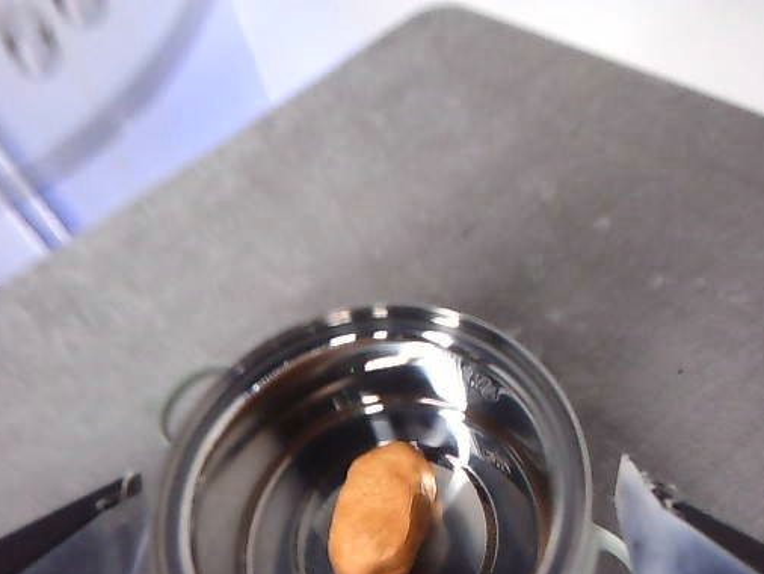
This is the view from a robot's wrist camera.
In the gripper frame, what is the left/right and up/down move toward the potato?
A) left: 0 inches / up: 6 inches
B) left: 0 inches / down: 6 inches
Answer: B
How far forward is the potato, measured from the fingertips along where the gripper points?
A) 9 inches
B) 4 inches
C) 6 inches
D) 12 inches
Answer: A
